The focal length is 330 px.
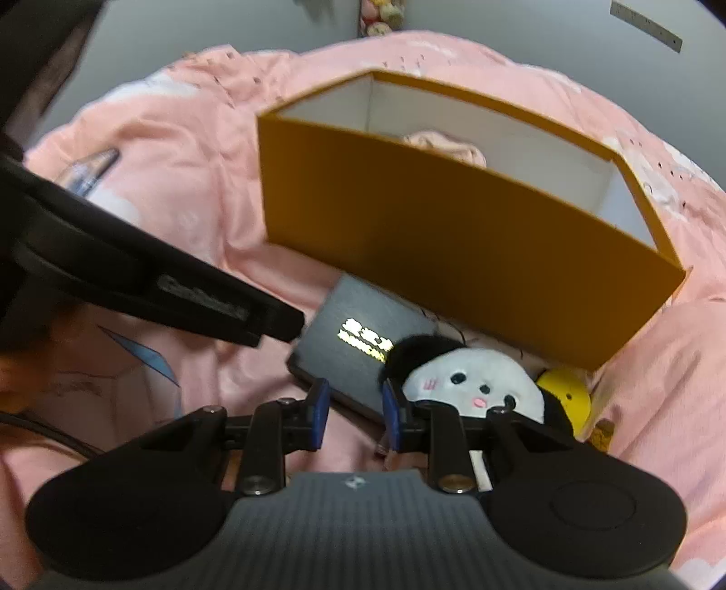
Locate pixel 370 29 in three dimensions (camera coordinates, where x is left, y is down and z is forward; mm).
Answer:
(-83, -1698, 1578)

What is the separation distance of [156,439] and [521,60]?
2.134 meters

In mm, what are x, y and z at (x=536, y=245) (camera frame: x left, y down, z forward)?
(-105, -35, 178)

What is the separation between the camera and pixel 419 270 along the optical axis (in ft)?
0.761

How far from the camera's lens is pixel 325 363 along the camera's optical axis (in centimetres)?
20.2

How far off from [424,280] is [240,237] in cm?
15.5

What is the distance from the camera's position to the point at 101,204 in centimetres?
19.1

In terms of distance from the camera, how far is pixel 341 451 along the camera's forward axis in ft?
0.635

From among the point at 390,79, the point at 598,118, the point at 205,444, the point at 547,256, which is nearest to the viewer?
the point at 205,444

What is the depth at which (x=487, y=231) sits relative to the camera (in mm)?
186

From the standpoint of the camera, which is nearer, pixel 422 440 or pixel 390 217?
pixel 422 440

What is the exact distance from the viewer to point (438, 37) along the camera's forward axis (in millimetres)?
885

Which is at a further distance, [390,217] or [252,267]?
[252,267]

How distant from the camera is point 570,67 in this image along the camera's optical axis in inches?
47.44

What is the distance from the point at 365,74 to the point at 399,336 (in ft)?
0.947

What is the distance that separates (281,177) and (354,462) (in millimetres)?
193

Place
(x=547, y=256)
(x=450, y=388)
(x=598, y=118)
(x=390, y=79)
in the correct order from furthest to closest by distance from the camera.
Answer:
(x=598, y=118) → (x=390, y=79) → (x=547, y=256) → (x=450, y=388)

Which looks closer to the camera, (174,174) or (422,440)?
(422,440)

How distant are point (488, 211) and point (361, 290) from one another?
3.80 inches

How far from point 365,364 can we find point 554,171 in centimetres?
30.5

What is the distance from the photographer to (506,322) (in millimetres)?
230

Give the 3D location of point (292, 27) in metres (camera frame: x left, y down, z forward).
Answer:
(0.339, -1.452, 1.309)

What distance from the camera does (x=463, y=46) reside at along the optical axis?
845 mm
